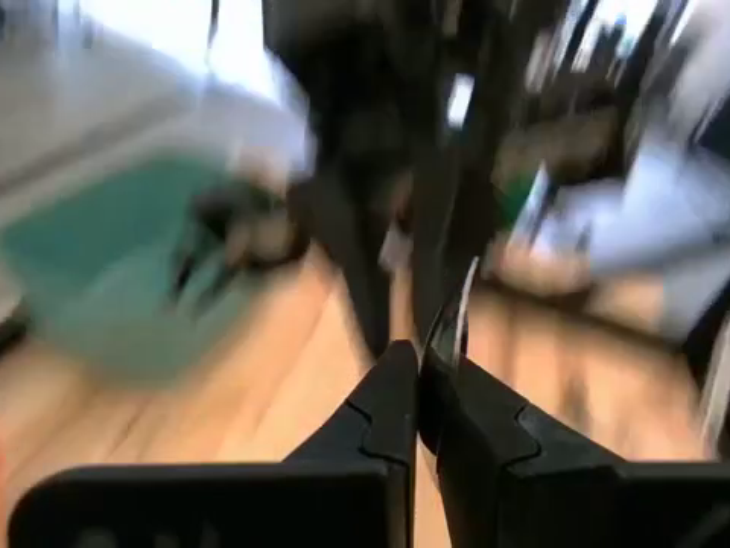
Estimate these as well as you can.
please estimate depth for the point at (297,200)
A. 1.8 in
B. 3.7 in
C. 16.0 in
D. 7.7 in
D. 7.7 in
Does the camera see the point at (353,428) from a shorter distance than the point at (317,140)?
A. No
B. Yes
B. Yes
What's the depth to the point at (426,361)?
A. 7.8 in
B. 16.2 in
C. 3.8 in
C. 3.8 in
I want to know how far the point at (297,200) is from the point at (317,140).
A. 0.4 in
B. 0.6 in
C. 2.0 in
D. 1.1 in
D. 1.1 in
